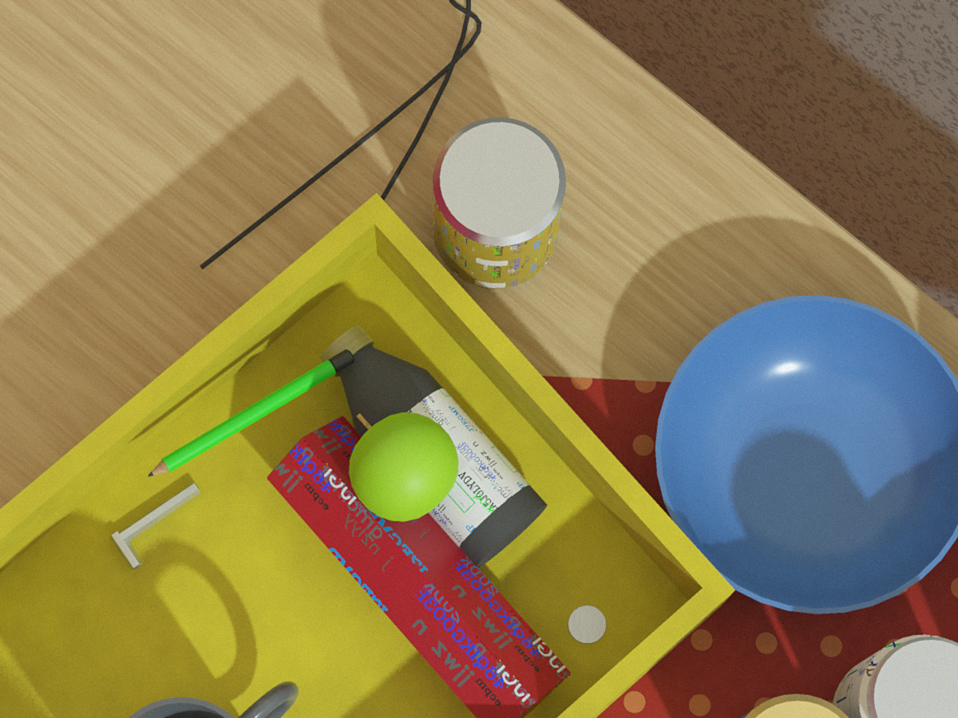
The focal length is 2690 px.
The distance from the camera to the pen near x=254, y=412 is 1.50 metres.
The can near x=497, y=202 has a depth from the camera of 1.48 metres.
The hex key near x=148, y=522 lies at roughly 1.54 metres from the camera.
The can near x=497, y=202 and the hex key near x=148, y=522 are 0.28 metres apart.
